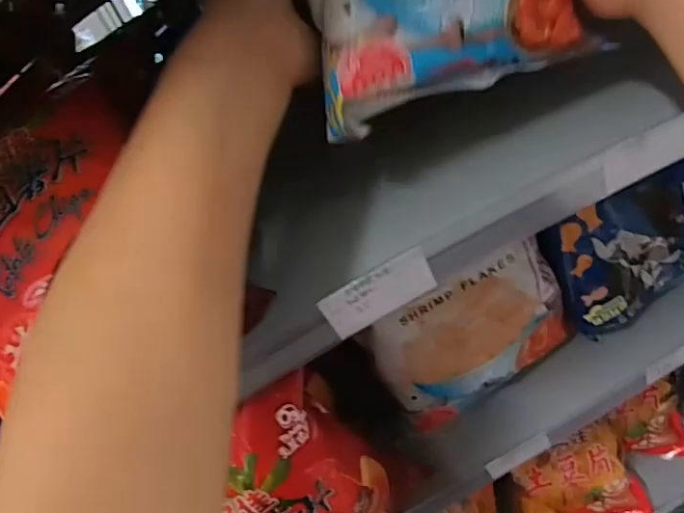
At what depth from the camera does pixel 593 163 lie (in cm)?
26.8

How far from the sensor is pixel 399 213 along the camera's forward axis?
305 millimetres

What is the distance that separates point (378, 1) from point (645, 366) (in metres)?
0.339

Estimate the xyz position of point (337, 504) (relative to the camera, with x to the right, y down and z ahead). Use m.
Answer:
(-0.008, 0.144, 0.331)

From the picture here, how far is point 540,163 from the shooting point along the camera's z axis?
28.2cm

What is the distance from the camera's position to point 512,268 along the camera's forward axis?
0.381 meters

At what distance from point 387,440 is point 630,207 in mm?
259

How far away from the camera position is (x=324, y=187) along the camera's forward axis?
13.56 inches

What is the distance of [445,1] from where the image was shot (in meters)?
0.239

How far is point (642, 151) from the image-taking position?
0.263m

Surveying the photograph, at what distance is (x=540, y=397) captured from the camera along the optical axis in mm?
426

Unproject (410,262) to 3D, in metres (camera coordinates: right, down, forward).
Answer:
(0.031, 0.003, 0.266)

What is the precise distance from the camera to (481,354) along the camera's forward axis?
407mm

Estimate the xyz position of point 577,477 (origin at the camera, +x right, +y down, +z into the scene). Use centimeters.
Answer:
(22.6, 21.9, 52.2)
